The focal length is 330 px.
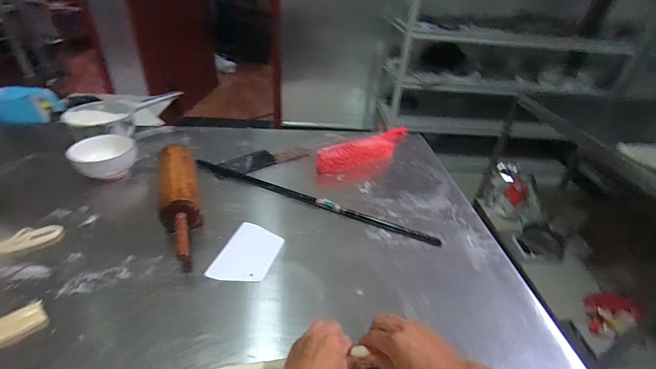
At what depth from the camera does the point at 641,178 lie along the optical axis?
1.212 m

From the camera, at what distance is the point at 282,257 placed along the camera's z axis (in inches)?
25.23

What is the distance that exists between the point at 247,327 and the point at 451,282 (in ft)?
1.231

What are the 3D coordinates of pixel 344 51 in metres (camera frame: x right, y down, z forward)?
(0.132, -1.077, 2.646)

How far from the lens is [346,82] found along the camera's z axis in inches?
109.39

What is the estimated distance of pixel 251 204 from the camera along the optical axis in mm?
763

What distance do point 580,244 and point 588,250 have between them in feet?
0.135

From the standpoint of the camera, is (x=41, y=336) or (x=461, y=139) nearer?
(x=41, y=336)

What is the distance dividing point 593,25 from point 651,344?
1.846 metres

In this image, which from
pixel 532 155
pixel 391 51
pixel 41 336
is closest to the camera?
pixel 41 336

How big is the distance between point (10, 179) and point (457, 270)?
1100 mm

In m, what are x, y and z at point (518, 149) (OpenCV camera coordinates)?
(1.118, -0.205, 1.915)

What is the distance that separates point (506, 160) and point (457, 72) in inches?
37.59

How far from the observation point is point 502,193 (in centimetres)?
184.1

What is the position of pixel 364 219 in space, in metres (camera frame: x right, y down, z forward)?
(0.083, 0.081, 0.750)

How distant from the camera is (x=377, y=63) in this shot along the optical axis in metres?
2.671

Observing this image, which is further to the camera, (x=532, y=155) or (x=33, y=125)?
(x=532, y=155)

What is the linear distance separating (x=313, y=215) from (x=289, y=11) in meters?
2.180

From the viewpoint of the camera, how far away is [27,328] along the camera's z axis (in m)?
0.493

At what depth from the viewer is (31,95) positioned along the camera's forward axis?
1.125 meters

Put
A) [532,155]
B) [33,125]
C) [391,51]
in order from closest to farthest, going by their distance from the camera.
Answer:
[33,125] < [532,155] < [391,51]

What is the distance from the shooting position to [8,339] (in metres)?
0.478

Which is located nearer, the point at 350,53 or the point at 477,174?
the point at 477,174
